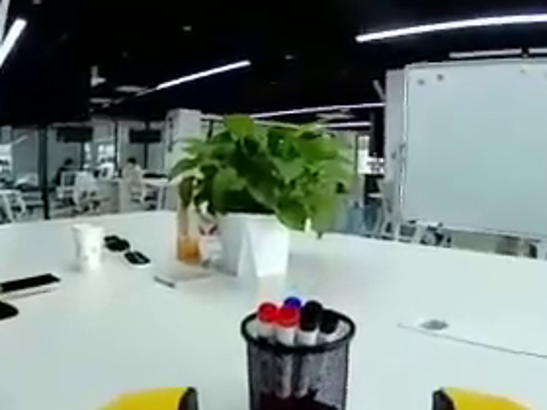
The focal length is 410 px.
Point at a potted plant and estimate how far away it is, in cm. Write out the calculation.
Pixel: (266, 180)
Endpoints: (225, 120), (298, 229)
Size in the image = sqrt((298 - 225)^2 + (229 - 120)^2) = 131 px
Real size ≈ 25.1 cm
Depth = focal length * real size / size in the image = 410 * 25.1 / 131 = 78.6 cm
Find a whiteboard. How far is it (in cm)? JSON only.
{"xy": [501, 131], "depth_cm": 123.7}
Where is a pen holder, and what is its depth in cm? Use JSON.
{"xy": [297, 383], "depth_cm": 28.1}
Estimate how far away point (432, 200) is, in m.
1.418
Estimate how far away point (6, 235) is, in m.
1.215
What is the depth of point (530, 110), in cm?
116.5
